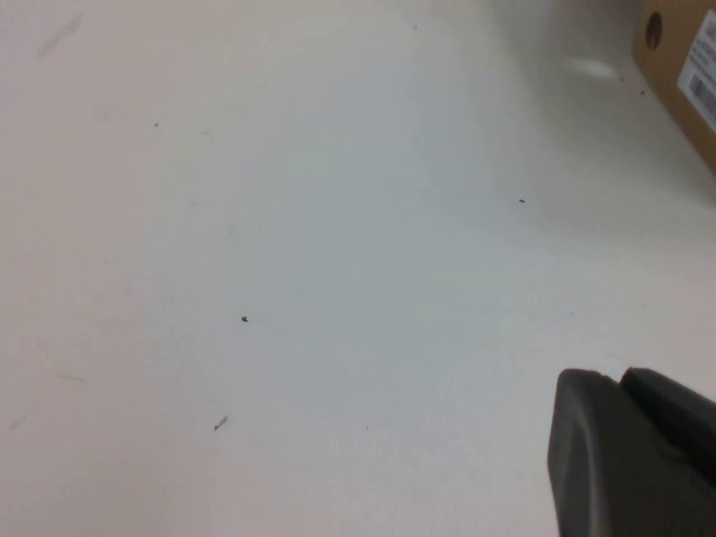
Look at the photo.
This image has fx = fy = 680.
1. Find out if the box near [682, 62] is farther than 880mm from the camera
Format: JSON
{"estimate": false}
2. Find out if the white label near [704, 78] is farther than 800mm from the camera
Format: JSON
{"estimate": false}
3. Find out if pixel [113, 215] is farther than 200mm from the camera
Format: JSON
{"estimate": true}
